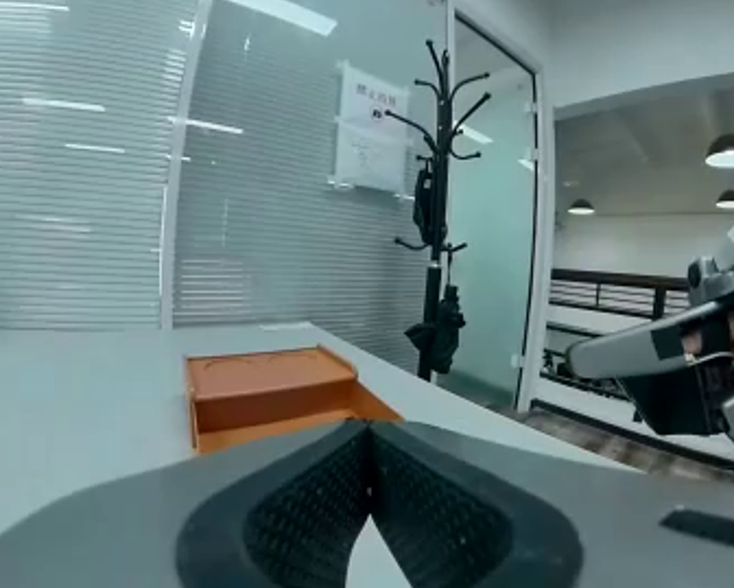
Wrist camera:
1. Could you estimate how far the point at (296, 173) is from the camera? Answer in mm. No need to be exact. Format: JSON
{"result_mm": 1060}
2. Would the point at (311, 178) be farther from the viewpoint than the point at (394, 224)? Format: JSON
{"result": false}
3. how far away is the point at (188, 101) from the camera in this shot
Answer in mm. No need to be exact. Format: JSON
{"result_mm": 815}
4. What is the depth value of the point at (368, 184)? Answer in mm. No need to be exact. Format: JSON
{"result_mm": 1216}
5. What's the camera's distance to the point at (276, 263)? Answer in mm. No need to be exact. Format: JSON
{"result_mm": 1074}
